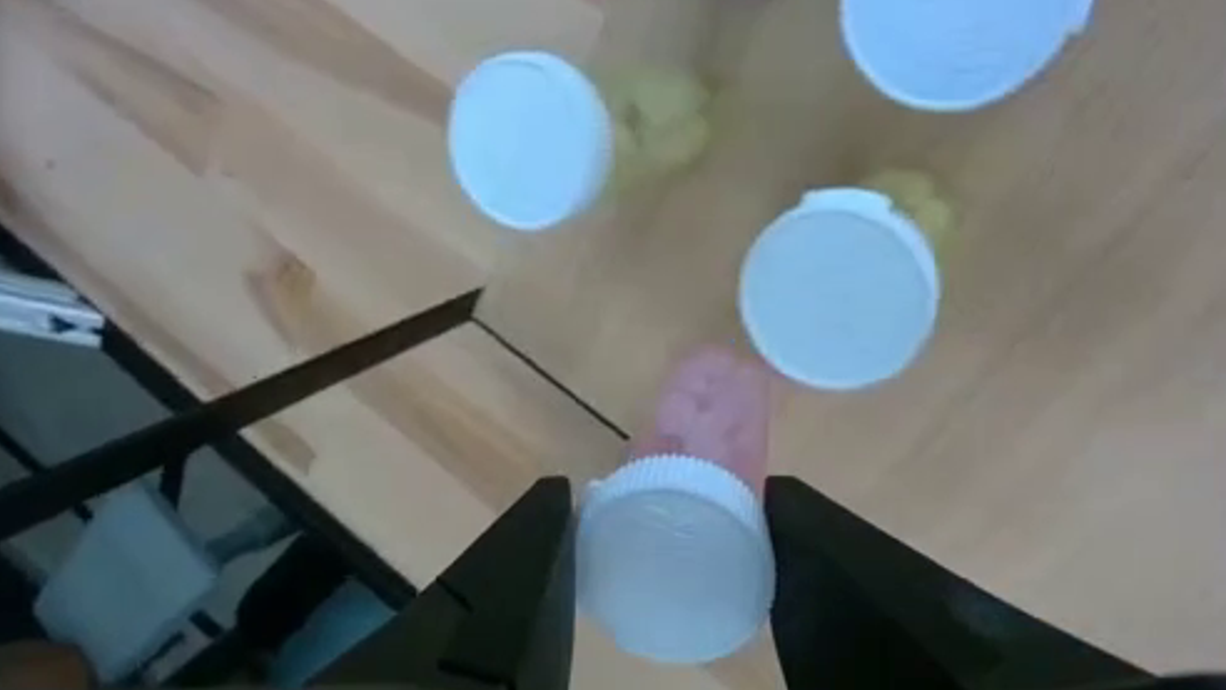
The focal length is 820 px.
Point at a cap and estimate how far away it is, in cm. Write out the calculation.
Location: (674, 536)
Edge pixels: (675, 457), (675, 661)
Size in pixels = 661 - 457 = 204 px
True size ≈ 2.5 cm
Depth = focal length * true size / size in pixels = 820 * 2.5 / 204 = 10.0 cm
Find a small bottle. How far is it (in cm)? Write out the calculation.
Location: (561, 138)
Edge pixels: (579, 70), (579, 212)
Size in pixels = 212 - 70 = 142 px
True size ≈ 2.0 cm
Depth = focal length * true size / size in pixels = 820 * 2.0 / 142 = 11.5 cm
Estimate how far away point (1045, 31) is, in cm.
9.0
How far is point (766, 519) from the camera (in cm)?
10.1
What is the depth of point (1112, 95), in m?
0.14
